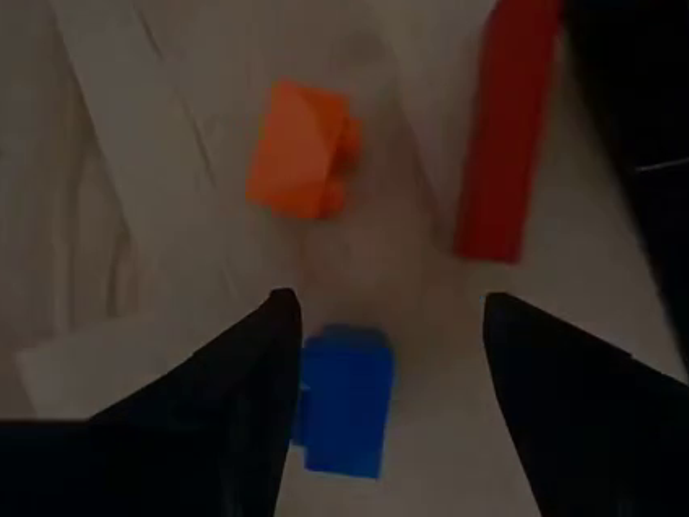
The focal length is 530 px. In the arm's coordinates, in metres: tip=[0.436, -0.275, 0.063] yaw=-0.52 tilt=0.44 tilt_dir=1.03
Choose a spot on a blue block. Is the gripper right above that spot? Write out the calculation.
Blue block: pixel (346, 355)
Where the gripper would land: (384, 306)
Error right in the image: about -0.012 m
Error up in the image: about -0.011 m
Image right, in the arm's axes = (cos(yaw), sin(yaw)) = (cos(-0.52), sin(-0.52)) = (0.868, -0.497)
Image up, in the arm's axes = (-sin(yaw), cos(yaw)) = (0.497, 0.868)
Move = error right * image right + error up * image up = -0.012 * (0.868, -0.497) + (-0.011) * (0.497, 0.868) = (-0.016, -0.004) m
Target = tip + move = (0.436, -0.275) + (-0.016, -0.004) = (0.420, -0.279) m
Length of the move = sqrt((-0.016)^2 + (-0.004)^2) = 0.016 m
Lined up (within 0.02 m)? 0.016 < 0.02, so yes
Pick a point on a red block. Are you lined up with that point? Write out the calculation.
Red block: pixel (517, 56)
Where the gripper would land: (384, 306)
Error right in the image: about 0.034 m
Error up in the image: about 0.069 m
Image right, in the arm's axes = (cos(yaw), sin(yaw)) = (cos(-0.52), sin(-0.52)) = (0.868, -0.497)
Image up, in the arm's axes = (-sin(yaw), cos(yaw)) = (0.497, 0.868)
Move = error right * image right + error up * image up = 0.034 * (0.868, -0.497) + 0.069 * (0.497, 0.868) = (0.064, 0.043) m
Target = tip + move = (0.436, -0.275) + (0.064, 0.043) = (0.500, -0.232) m
Length of the move = sqrt(0.064^2 + 0.043^2) = 0.077 m
Lined up (within 0.02 m)? 0.077 >= 0.02, so no
